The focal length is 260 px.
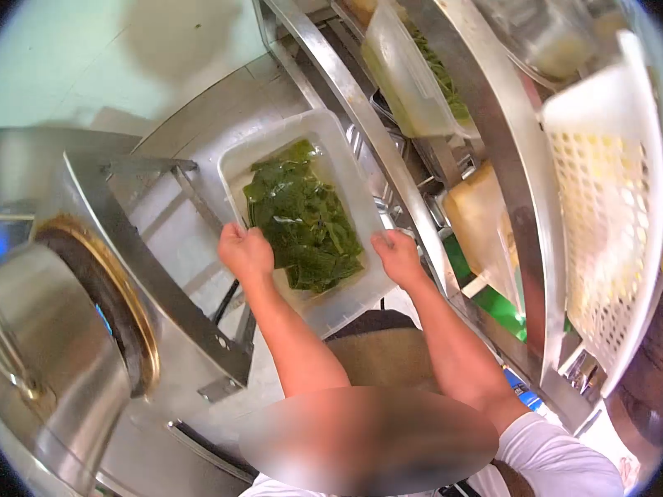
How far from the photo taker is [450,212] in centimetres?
44.9

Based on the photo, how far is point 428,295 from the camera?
376 millimetres

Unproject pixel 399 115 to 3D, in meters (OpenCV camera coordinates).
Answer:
(0.115, -0.225, 0.379)

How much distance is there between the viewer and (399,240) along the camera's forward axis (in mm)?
425

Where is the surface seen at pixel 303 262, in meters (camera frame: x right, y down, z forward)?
(-0.062, 0.031, 0.570)

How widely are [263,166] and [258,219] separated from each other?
113 mm

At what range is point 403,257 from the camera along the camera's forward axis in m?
0.414

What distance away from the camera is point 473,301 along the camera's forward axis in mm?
515

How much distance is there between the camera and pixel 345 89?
37.8 cm

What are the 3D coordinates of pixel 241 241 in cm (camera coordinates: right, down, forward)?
(-13.3, -1.0, 36.1)

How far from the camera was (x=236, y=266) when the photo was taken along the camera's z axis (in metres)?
0.348

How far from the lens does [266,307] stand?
1.096ft

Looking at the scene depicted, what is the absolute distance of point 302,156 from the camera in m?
0.505

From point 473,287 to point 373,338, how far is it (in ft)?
0.835
